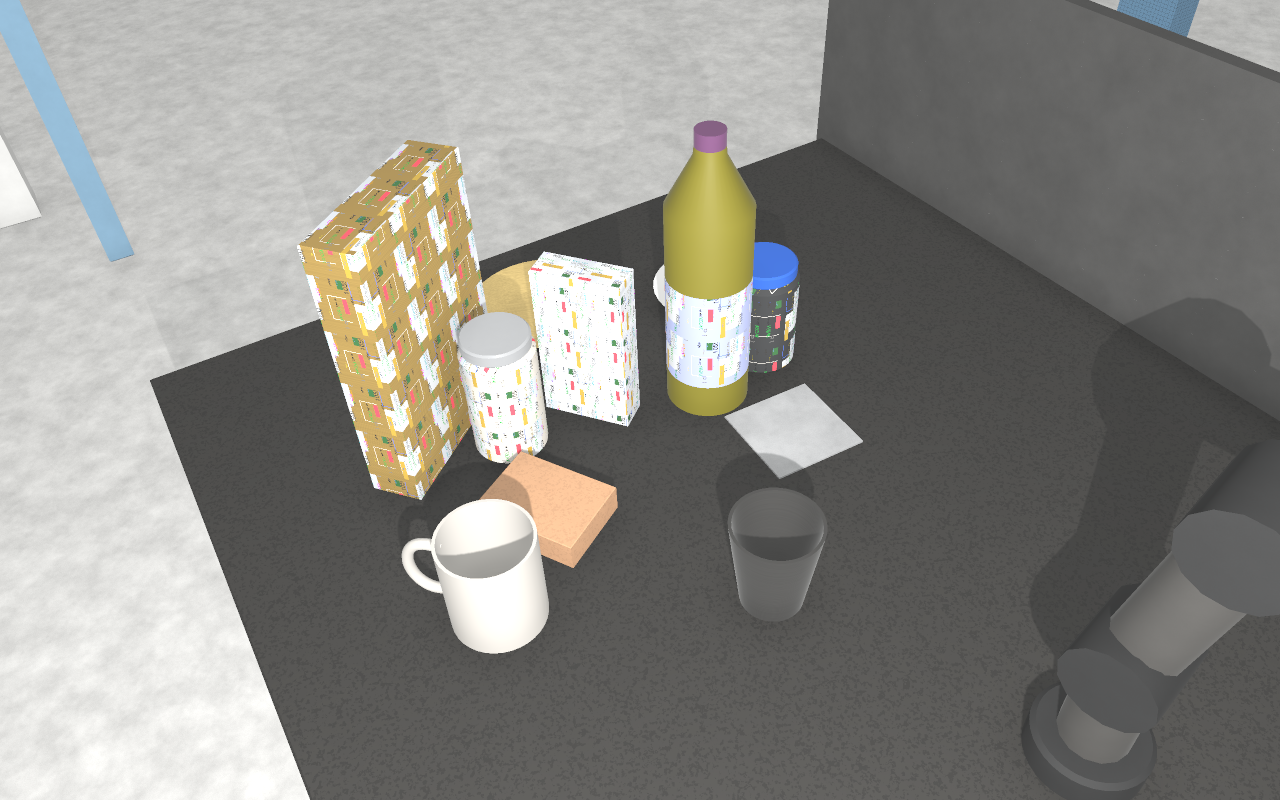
Q1. Distance to the tile at (793,430) exceeds distance to the cup at (776,538) by how much? In centimeters, please. Reply in plain English.
A1. Depth difference is 15.5 centimeters.

Q2. the depth at the box at (557,504)? In centimeters, please. Reply in plain English.
A2. 94.3 centimeters.

Q3. What is the distance between the camera and the spot at pixel (301,611)? In centimeters, please. Reply in plain English.
A3. I'd estimate 90.0 centimeters.

Q4. How far away from the viewer does the spot at pixel (414,198) sit? In centimeters, please. Reply in plain English.
A4. Around 86.6 centimeters.

Q5. I'd like to know which is nearer the camera: the spot at pixel (362,270) or the spot at pixel (805,468). Reply in plain English.
A5. The spot at pixel (362,270), by the look of it.

